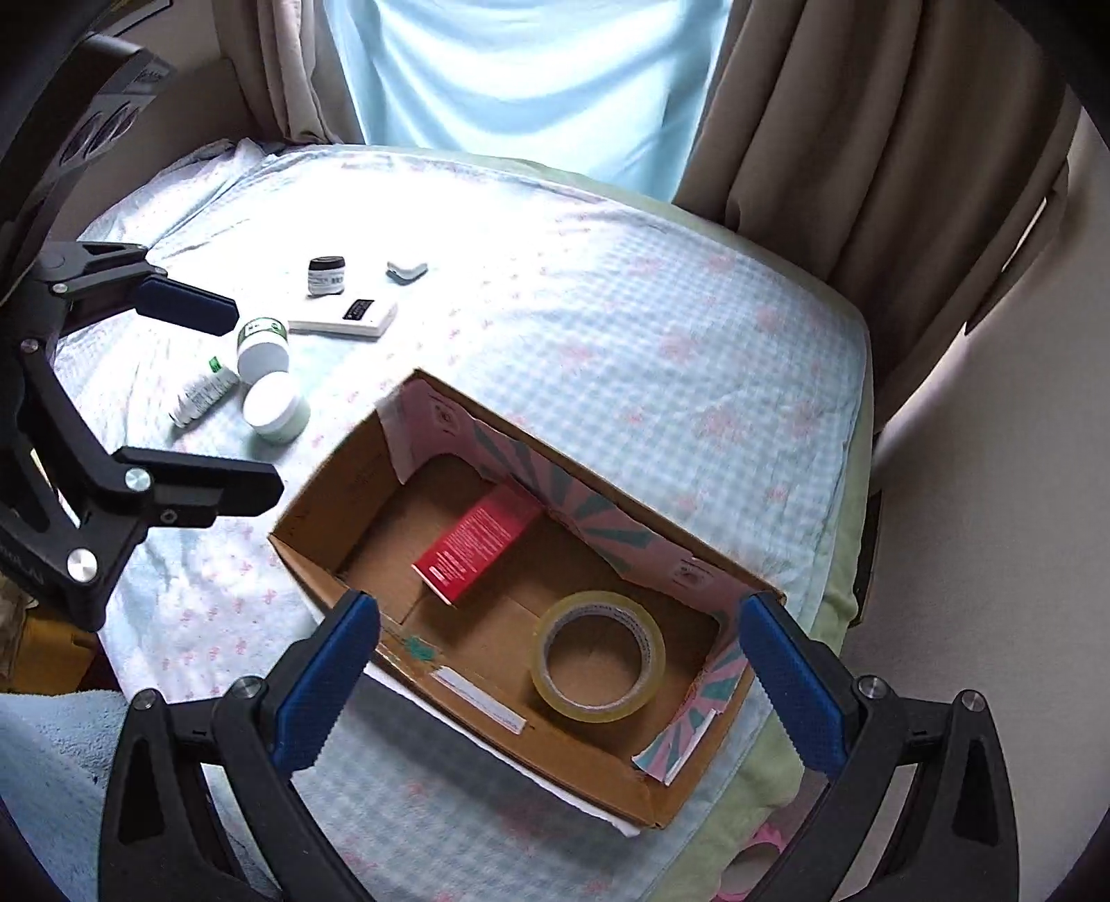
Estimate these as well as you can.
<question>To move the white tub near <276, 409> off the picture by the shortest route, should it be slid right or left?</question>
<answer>Left.</answer>
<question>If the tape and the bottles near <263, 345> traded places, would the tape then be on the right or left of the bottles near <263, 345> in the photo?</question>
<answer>Left.</answer>
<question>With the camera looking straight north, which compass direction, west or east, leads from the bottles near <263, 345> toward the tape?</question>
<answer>East.</answer>
